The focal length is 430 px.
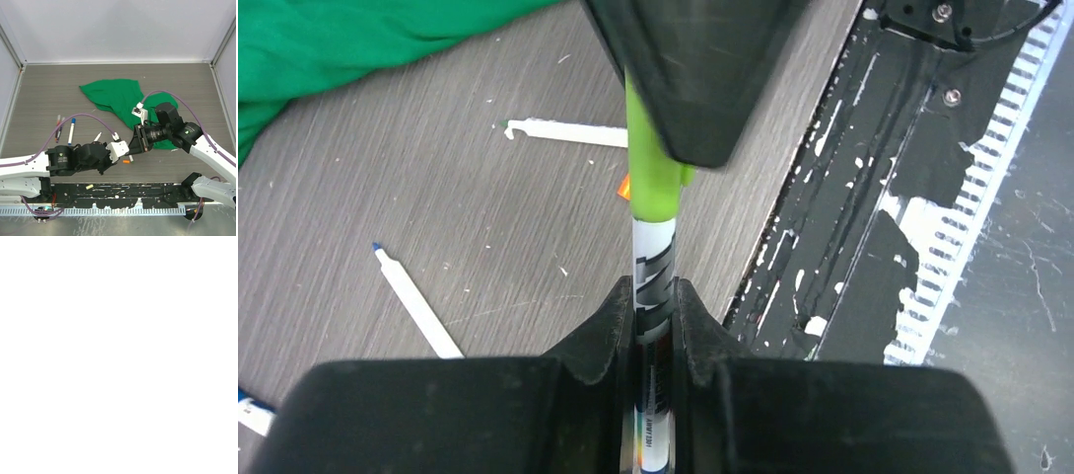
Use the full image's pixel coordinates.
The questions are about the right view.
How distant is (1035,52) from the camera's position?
0.915 ft

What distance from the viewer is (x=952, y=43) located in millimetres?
277

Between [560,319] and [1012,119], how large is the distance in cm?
33.3

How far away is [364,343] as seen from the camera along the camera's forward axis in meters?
0.30

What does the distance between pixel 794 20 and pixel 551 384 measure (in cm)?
6.5

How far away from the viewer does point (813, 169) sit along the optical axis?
0.29 metres

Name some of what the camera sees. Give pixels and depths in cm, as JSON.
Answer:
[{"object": "blue-tipped pen", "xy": [416, 301], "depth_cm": 29.9}]

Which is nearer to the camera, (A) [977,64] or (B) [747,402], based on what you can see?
(B) [747,402]

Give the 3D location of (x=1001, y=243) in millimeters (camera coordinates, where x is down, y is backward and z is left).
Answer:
(2, -278, -228)

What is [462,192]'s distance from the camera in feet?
0.99

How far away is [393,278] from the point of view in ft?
0.98

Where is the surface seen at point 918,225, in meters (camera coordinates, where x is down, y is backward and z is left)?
(-0.010, -0.282, -0.174)

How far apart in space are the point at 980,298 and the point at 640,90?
12.12 inches

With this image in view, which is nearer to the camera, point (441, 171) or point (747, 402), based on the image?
point (747, 402)

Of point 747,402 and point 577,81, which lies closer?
point 747,402

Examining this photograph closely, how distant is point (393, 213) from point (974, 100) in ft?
1.34

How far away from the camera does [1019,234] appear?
27.8 centimetres

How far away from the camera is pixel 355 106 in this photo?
0.31m
